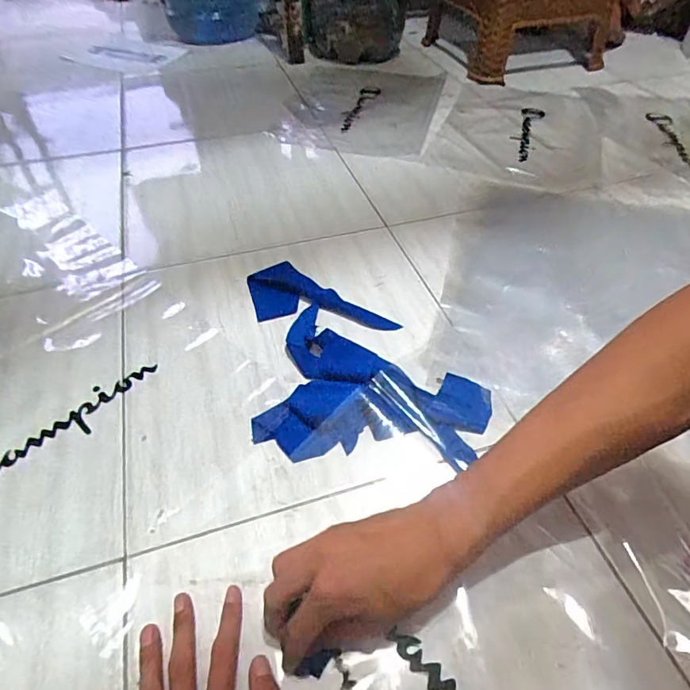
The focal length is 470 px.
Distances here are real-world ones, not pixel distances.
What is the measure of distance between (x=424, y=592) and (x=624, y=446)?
0.17m

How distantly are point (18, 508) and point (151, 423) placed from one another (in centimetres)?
13.1

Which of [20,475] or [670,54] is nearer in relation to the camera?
[20,475]

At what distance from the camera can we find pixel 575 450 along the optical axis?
1.014 feet

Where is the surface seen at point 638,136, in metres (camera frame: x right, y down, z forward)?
(0.559, -0.398, 0.890)

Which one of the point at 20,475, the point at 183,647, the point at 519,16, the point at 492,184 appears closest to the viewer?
the point at 183,647

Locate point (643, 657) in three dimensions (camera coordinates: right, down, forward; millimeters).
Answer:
(226, 236, 353)

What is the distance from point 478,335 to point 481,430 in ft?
0.44

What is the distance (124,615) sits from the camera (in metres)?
0.36

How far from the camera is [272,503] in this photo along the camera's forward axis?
16.90 inches

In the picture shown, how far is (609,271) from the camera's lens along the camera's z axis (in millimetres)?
620

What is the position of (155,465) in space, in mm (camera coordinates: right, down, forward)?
(-183, 117, 453)

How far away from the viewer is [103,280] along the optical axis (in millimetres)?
641

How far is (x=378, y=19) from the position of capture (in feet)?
4.11

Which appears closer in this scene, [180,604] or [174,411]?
[180,604]

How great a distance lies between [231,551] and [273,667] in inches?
3.73

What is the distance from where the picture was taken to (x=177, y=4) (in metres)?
1.25

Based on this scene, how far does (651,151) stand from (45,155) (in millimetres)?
1096

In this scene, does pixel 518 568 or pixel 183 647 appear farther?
pixel 518 568

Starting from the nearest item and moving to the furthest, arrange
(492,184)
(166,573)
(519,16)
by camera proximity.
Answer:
(166,573) < (492,184) < (519,16)

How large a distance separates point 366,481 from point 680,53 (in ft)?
4.49

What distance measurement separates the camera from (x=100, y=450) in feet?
1.51

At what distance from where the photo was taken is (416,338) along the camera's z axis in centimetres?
56.2
